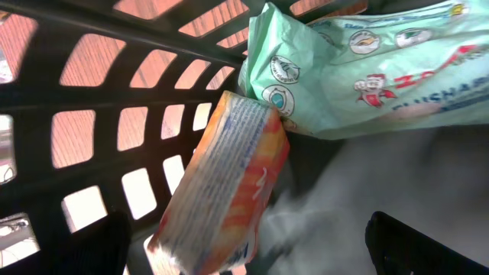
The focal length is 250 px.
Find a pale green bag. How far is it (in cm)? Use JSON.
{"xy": [361, 75], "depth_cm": 9.6}
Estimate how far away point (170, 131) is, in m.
0.123
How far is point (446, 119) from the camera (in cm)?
9.4
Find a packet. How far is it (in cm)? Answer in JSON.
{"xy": [206, 236], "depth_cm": 9.0}
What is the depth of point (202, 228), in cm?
9.1
